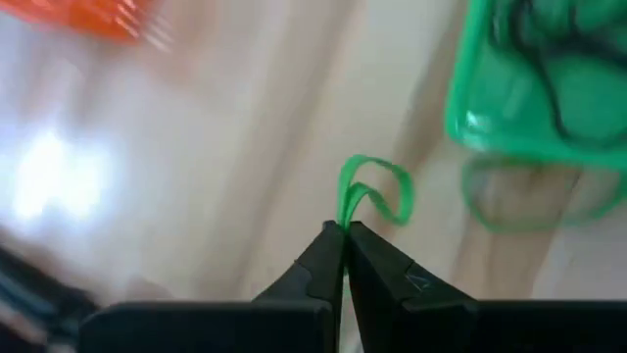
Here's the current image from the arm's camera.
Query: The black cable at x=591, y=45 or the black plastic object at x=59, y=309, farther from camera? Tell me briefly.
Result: It would be the black plastic object.
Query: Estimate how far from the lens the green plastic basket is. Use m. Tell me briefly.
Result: About 0.151 m from the camera.
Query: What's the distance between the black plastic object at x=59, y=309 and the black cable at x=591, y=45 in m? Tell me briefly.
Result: My estimate is 0.332 m.
